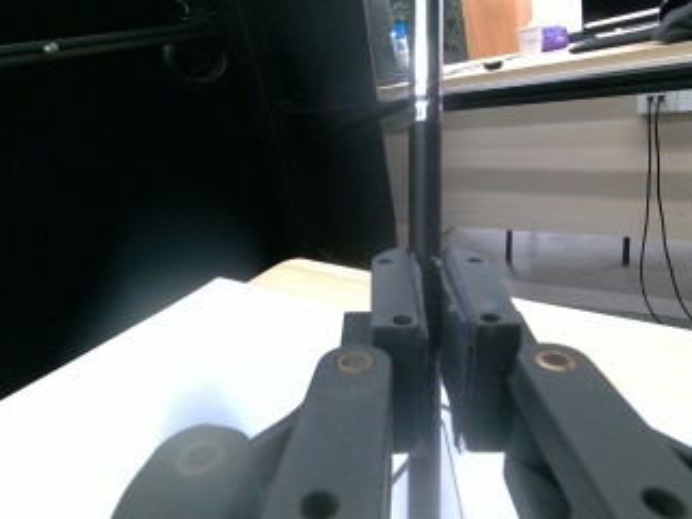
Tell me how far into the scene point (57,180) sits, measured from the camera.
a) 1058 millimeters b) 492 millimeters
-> a
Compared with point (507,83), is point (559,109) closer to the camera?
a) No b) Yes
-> a
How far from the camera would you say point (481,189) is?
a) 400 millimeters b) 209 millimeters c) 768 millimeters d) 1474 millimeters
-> d
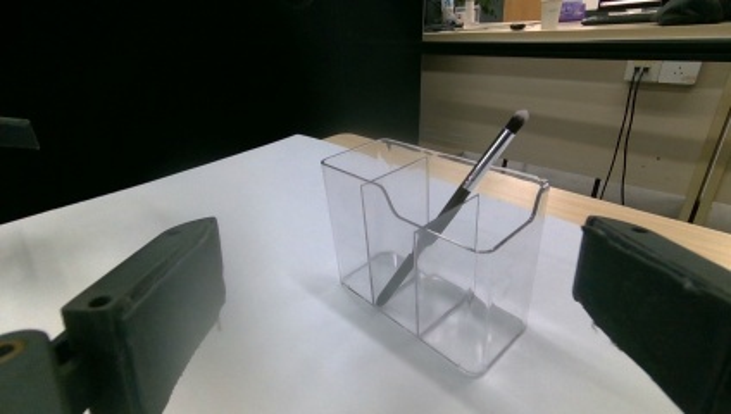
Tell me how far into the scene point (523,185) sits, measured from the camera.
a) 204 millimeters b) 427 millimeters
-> a
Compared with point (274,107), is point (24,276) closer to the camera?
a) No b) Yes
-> b
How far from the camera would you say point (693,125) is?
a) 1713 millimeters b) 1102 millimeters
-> b
